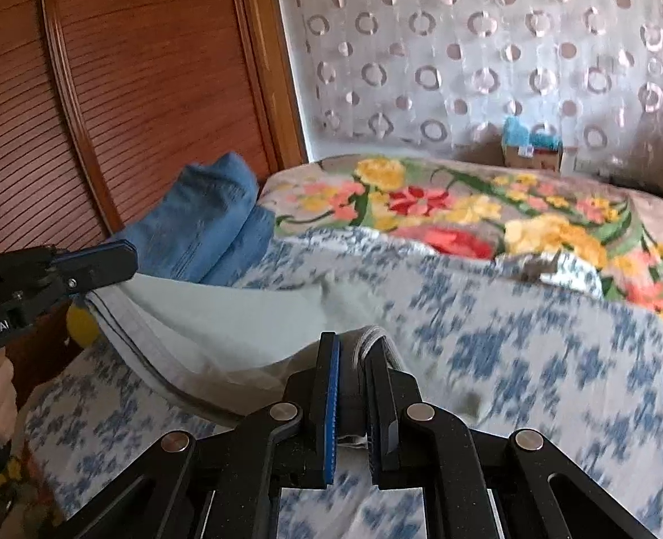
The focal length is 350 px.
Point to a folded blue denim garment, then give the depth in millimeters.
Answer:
(205, 216), 425 millimeters

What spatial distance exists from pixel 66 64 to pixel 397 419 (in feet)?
3.080

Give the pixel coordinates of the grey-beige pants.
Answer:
[239,330]

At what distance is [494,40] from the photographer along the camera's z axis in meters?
1.479

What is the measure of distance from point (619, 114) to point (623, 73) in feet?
0.766

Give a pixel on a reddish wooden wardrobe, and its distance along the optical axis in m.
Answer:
[85,56], 0.608 m

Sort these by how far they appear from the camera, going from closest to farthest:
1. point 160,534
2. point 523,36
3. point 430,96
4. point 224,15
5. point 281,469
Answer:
point 160,534, point 281,469, point 224,15, point 523,36, point 430,96

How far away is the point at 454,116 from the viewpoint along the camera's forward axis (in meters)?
1.842

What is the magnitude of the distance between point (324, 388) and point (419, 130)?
214.1 centimetres

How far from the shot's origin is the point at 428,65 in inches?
68.00

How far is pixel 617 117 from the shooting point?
134.0 centimetres

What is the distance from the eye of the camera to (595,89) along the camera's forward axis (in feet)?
4.393

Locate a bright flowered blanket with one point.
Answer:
[524, 210]

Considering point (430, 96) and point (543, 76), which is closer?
point (543, 76)

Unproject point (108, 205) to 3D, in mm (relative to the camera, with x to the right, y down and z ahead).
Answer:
(-551, -156, 772)

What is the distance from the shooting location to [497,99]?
1667mm

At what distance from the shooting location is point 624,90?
1.241 meters

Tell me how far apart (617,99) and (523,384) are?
75.55 inches

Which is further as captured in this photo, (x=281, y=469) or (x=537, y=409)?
(x=537, y=409)

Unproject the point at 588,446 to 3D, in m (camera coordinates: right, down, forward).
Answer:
(0.194, 0.136, 0.203)

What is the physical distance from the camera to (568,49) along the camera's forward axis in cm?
130.0
